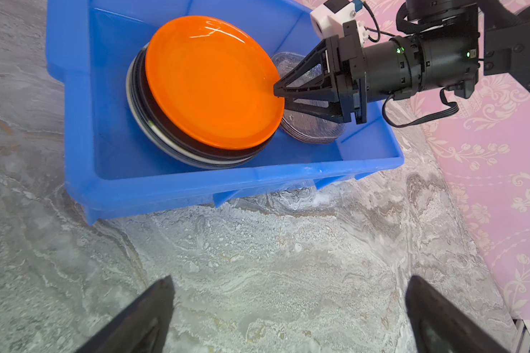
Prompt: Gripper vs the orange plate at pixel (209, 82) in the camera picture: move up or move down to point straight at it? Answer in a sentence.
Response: It has to go up to point at the orange plate at pixel (209, 82).

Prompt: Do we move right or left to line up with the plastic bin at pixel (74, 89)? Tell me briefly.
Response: Going by the photo, left.

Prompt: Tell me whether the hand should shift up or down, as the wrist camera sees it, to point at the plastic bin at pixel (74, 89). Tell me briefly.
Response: Up, in the image.

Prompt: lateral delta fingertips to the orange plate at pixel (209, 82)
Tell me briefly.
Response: 3.4 inches to the left, approximately.

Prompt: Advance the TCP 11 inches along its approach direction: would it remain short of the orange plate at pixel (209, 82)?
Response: no

